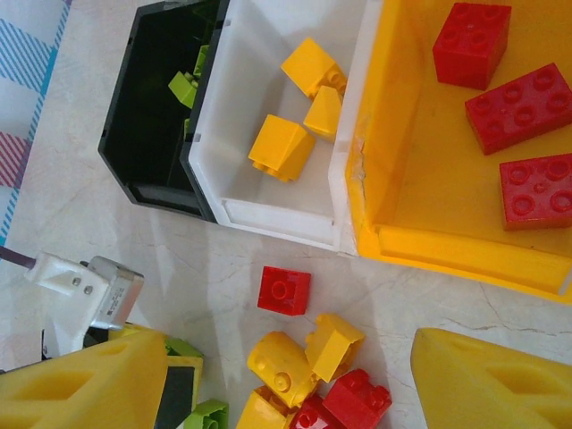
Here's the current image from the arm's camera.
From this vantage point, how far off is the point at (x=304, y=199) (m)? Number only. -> 0.285
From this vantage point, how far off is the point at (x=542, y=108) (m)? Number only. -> 0.194
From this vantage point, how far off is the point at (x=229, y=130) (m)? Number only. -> 0.265
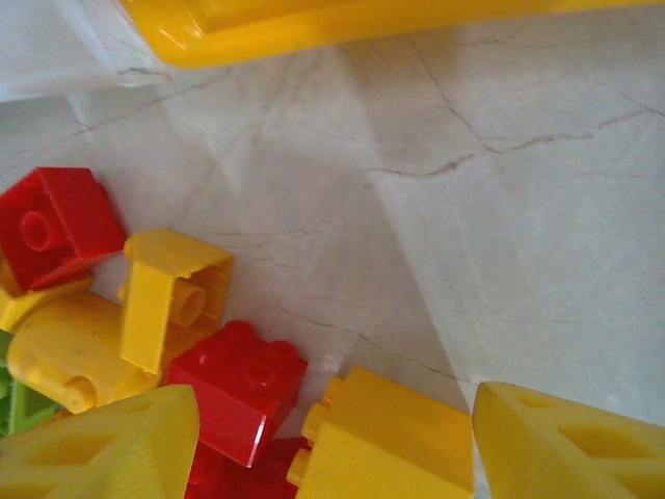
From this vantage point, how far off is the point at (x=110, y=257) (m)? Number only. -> 0.153
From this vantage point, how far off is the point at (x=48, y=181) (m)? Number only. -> 0.125
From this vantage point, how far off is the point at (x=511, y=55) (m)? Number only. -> 0.101
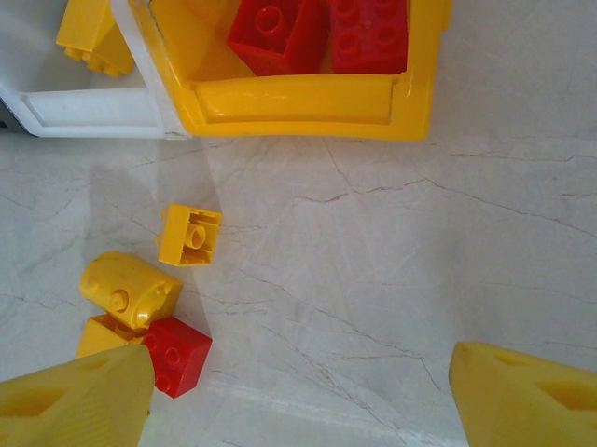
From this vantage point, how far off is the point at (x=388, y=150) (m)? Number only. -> 0.186
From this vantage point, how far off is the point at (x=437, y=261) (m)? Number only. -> 0.175
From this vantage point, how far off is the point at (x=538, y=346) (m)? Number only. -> 0.158
